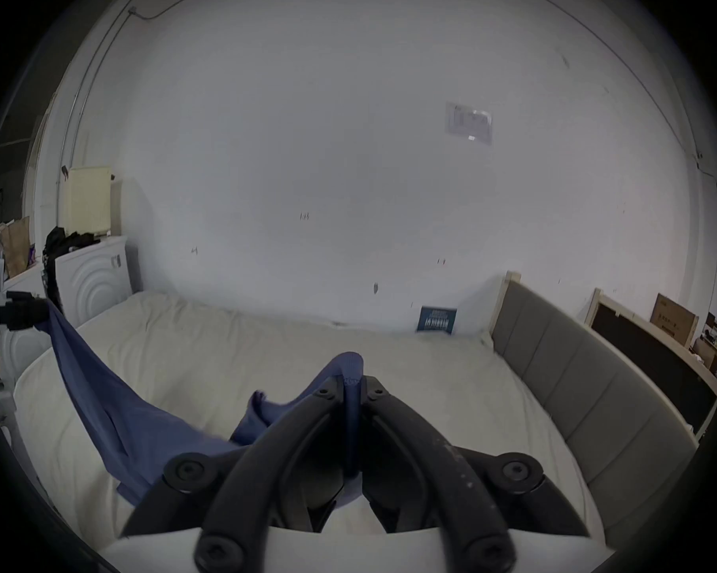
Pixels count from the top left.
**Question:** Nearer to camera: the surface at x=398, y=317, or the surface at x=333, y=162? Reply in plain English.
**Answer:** I'd say the surface at x=333, y=162.

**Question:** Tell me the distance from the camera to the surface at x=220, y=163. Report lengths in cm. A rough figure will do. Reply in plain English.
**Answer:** Depth: 84 centimetres.

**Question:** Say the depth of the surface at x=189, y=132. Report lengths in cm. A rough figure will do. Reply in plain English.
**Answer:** Its depth is about 78 centimetres.

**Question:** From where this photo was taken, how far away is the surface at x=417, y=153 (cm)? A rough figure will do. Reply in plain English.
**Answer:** Close to 80 centimetres.

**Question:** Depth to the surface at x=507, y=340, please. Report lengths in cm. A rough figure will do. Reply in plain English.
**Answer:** The depth is 77 centimetres.

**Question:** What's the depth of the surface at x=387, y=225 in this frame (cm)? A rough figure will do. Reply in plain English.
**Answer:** About 90 centimetres.

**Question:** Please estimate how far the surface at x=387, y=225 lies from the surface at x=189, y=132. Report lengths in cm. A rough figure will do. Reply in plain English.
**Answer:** ~118 centimetres

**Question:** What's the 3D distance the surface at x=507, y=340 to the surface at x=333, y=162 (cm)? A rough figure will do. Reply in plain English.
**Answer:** Straight line: 102 centimetres.

